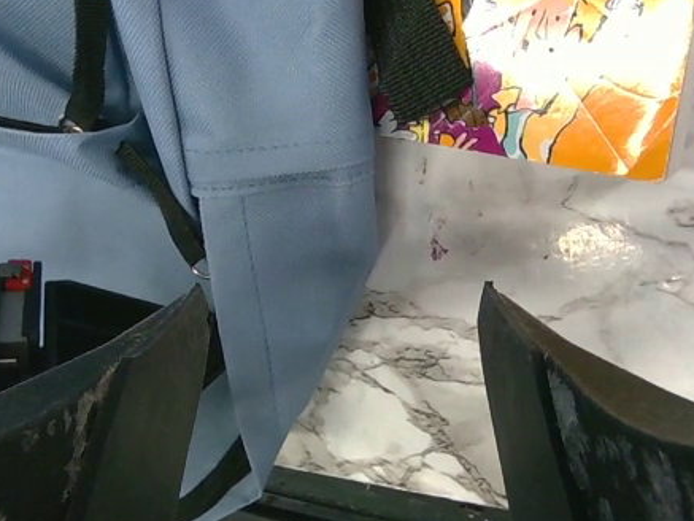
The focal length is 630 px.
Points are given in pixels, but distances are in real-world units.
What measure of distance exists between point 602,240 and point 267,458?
15.1cm

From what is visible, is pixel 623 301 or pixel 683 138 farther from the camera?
pixel 623 301

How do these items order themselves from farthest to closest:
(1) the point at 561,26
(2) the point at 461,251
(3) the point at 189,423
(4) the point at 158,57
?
(2) the point at 461,251 → (4) the point at 158,57 → (1) the point at 561,26 → (3) the point at 189,423

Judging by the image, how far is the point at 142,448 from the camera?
0.107 meters

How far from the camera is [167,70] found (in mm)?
189

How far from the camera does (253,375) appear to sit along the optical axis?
22.8 cm

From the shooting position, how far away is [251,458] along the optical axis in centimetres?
24.9

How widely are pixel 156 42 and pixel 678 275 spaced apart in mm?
172

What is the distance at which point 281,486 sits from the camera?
0.330 m

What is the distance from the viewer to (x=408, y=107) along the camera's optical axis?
19.2 centimetres

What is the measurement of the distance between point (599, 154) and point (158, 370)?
0.123 meters

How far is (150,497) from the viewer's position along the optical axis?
0.366ft

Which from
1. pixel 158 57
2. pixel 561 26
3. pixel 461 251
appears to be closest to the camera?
pixel 561 26

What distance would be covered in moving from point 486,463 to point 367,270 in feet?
0.306

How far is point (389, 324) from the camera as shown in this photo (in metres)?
0.253

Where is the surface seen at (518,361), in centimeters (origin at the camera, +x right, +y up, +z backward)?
(3.0, -1.8, -10.9)

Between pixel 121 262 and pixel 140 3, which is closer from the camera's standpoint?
pixel 140 3

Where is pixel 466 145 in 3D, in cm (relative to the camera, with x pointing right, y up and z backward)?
(3.7, 3.5, -18.9)

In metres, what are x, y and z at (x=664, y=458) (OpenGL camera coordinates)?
(0.029, -0.018, -0.057)

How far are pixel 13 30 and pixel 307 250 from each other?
0.119 meters

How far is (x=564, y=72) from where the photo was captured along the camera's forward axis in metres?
0.164

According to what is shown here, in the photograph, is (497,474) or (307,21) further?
(497,474)

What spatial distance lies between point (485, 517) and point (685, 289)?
0.426 ft
